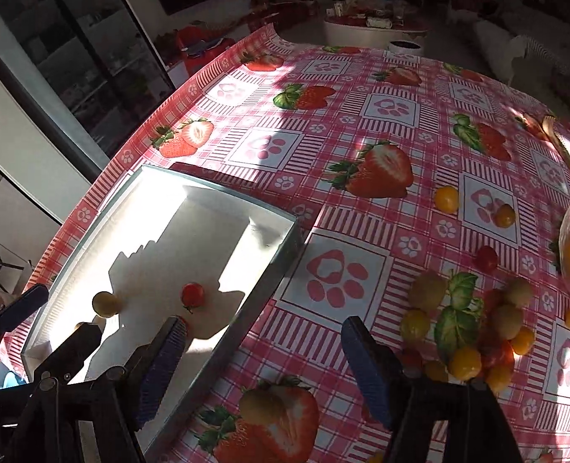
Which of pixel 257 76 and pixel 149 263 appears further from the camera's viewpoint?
pixel 257 76

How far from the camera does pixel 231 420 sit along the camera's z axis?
13.9cm

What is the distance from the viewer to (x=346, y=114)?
0.292 meters

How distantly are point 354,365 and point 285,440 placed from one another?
94mm

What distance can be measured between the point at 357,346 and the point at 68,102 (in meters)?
1.848

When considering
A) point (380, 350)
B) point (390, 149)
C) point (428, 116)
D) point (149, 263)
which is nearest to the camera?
point (380, 350)

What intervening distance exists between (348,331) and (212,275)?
0.432 feet

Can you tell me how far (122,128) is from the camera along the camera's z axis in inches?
57.52

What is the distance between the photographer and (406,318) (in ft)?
0.476

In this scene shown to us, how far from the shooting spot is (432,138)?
0.247 meters

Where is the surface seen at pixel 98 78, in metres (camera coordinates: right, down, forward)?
(-1.181, -1.062, 1.137)

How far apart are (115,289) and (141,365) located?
0.601 feet

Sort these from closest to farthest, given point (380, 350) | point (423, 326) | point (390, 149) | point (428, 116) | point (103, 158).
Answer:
1. point (380, 350)
2. point (423, 326)
3. point (390, 149)
4. point (428, 116)
5. point (103, 158)

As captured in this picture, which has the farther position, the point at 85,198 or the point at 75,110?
the point at 75,110

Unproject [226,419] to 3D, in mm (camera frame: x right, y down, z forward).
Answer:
(-38, 130, 140)

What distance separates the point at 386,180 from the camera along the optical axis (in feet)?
0.734

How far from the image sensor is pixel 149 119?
11.11 inches

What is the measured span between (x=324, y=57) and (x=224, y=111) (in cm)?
23.7

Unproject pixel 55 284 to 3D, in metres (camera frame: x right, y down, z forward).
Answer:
(-0.249, 0.052, 0.193)

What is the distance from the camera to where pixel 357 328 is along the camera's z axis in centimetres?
9.7

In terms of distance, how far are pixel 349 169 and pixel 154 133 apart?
25.7 cm

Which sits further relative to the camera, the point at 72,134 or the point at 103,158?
the point at 103,158

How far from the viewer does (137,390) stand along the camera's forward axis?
58 mm
